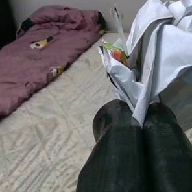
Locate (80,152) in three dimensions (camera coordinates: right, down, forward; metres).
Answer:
(-0.036, 0.132, 0.625)

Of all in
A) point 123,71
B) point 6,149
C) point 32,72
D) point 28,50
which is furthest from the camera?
point 28,50

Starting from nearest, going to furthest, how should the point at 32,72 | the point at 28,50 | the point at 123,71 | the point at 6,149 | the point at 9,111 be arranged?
the point at 123,71
the point at 6,149
the point at 9,111
the point at 32,72
the point at 28,50

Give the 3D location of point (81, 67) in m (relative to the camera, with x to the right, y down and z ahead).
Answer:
(-0.056, -0.112, 1.038)

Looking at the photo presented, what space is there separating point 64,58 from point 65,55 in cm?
2.1

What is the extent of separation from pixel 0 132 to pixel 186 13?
0.717 meters

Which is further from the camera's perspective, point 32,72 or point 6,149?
point 32,72

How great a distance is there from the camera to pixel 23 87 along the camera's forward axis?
0.908 metres

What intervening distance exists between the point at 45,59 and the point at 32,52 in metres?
0.119

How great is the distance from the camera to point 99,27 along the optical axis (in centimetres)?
130.0

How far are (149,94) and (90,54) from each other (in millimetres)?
1059

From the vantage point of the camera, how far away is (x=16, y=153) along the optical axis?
0.664 meters

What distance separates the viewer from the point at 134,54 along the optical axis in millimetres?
114

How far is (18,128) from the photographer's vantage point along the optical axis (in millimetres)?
756

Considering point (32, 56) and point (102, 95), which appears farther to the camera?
point (32, 56)

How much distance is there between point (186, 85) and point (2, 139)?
0.693m

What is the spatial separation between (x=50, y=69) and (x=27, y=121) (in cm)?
28.1

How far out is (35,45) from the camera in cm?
123.8

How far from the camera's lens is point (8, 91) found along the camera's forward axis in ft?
2.948

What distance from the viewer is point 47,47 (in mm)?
1199

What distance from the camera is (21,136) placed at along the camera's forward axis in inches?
28.32

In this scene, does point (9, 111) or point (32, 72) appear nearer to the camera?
point (9, 111)

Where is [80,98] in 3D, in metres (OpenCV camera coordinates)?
(-0.047, 0.007, 0.839)
